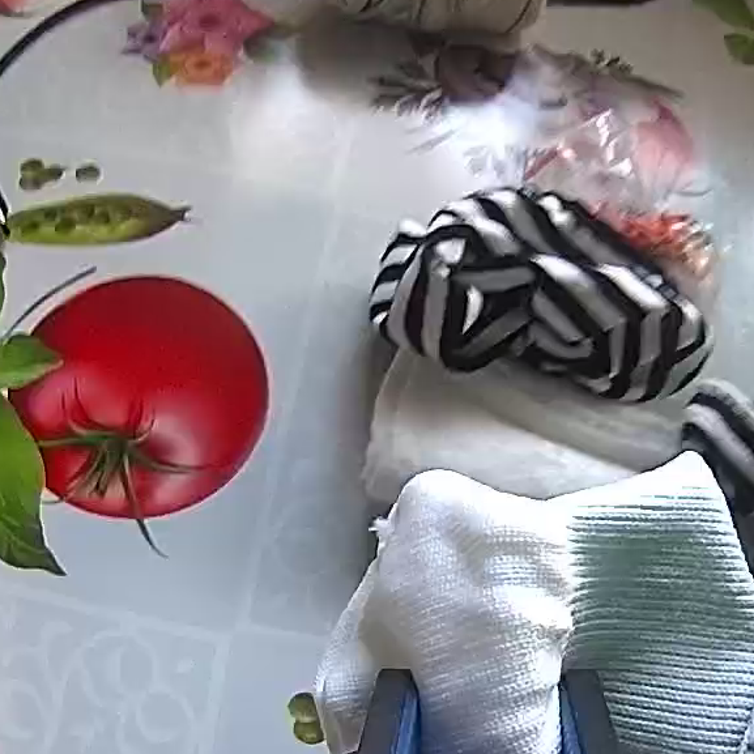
If this photo were printed on thin paper and viewed from the printed side, on which side would the zebra-striped fabric at (x=516, y=272) be: right or left? Right.
Would lifting the zebra-striped fabric at (x=516, y=272) straight up in the picture leave it on the right side of the image? Yes.
